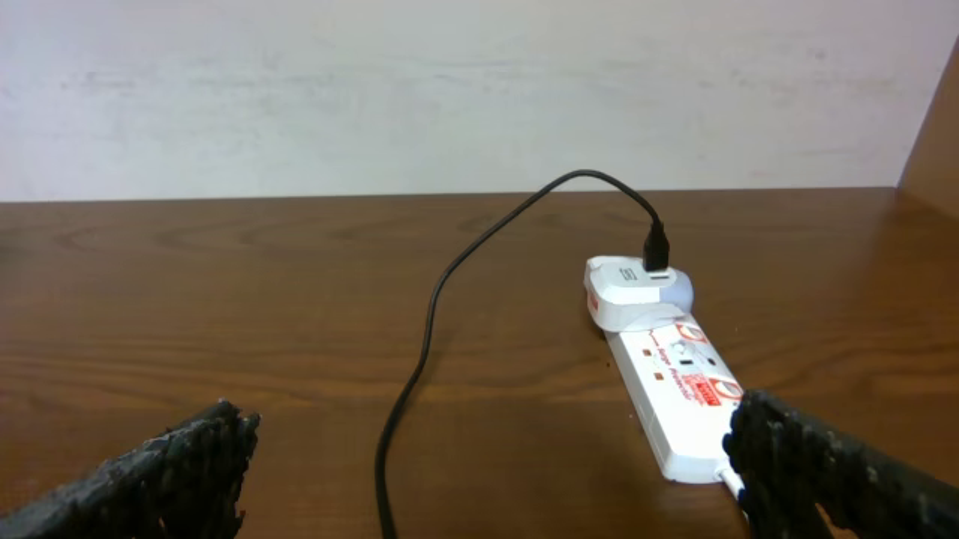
**What's the horizontal offset of the white adapter near column 637, row 285 from the tool tip in this view?**
11.1 cm right

**From this vantage point, how far off is the white adapter near column 637, row 285?**
33.8 cm

**What side-to-side motion aligns the claw with the socket near column 678, row 396?**
12.1 cm right

